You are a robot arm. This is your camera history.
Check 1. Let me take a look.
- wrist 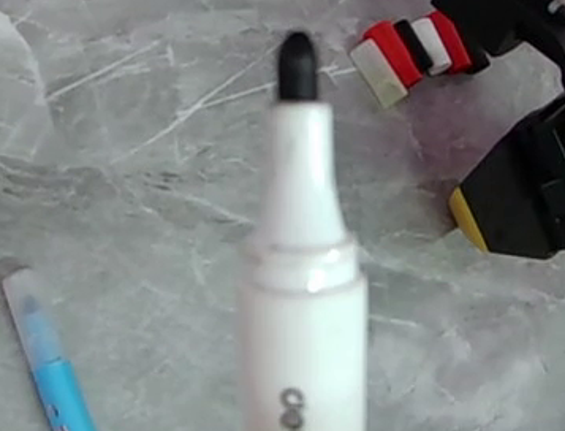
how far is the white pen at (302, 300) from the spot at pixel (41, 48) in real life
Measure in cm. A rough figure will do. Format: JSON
{"result_cm": 24}
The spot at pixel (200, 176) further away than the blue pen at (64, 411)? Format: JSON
{"result": true}
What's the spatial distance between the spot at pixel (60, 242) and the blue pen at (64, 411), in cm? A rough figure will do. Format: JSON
{"result_cm": 7}
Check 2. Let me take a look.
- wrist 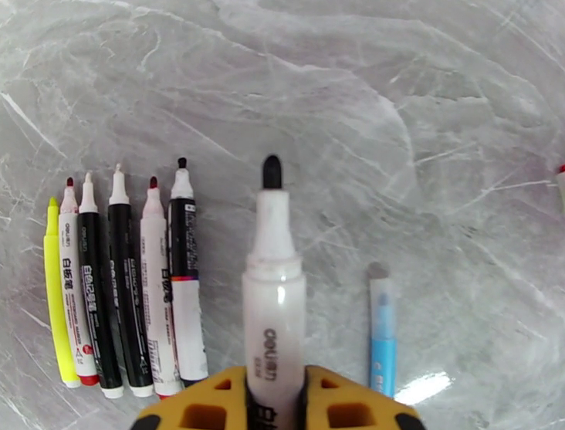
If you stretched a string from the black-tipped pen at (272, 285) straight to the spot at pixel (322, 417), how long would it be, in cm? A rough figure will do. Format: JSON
{"result_cm": 3}
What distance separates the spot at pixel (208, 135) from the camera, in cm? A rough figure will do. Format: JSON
{"result_cm": 19}
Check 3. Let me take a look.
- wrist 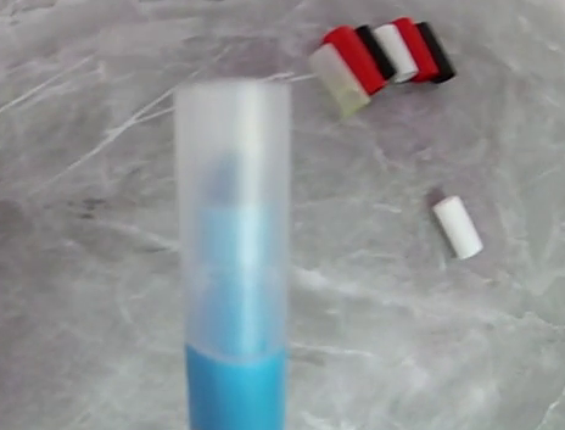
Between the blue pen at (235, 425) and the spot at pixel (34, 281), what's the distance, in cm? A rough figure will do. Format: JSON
{"result_cm": 13}
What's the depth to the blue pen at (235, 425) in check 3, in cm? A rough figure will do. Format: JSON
{"result_cm": 7}
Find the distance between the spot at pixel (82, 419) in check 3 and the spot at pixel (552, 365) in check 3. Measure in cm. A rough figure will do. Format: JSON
{"result_cm": 28}
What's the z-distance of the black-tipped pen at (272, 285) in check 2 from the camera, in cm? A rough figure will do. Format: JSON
{"result_cm": 7}
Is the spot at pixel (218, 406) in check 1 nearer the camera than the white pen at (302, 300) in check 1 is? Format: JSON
{"result": false}
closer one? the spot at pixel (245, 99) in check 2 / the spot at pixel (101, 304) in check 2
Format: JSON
{"result": "spot at pixel (101, 304) in check 2"}
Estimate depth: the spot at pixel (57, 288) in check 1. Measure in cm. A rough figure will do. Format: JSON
{"result_cm": 25}
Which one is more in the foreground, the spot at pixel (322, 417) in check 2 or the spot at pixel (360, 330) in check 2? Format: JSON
{"result": "spot at pixel (322, 417) in check 2"}
